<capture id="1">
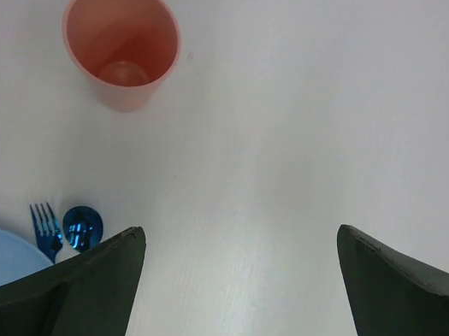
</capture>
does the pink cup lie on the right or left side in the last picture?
left
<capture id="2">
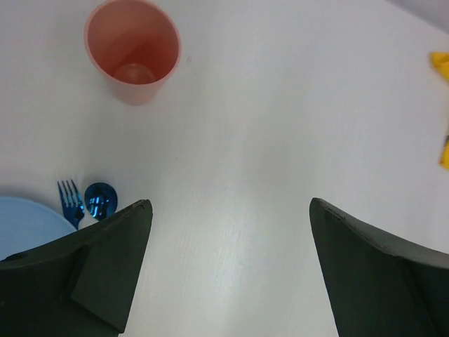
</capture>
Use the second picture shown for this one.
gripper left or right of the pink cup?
right
